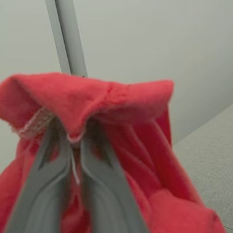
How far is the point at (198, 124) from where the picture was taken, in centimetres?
121.2 centimetres
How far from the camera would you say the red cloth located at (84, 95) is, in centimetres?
8.3 centimetres
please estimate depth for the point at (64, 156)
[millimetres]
79 millimetres
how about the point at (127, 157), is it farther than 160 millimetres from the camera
Nope
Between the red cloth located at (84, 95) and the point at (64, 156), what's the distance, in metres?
0.018 metres
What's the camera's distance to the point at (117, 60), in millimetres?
845 millimetres
